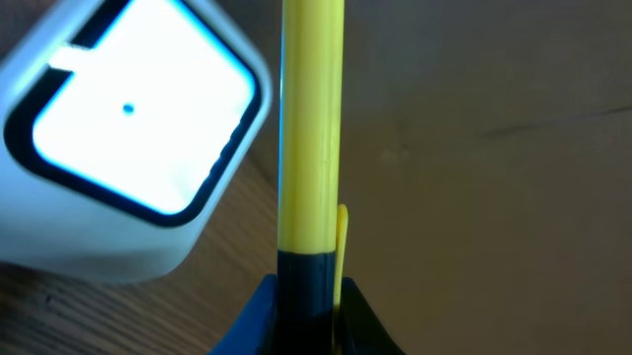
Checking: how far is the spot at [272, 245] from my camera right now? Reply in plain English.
The distance between the lens and the spot at [272, 245] is 27.2 cm.
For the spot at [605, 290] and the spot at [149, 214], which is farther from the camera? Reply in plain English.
Measured from the camera, the farther of the spot at [605, 290] and the spot at [149, 214] is the spot at [605, 290].
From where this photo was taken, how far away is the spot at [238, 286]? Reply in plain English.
From where the picture was taken, the spot at [238, 286] is about 23.7 cm away.
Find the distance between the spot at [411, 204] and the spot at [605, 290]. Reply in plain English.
Between the spot at [411, 204] and the spot at [605, 290], the distance is 16.4 cm.
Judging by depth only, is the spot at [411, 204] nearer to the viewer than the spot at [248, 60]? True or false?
false
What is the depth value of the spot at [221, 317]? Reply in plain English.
The z-distance from the camera to the spot at [221, 317] is 22.2 cm.
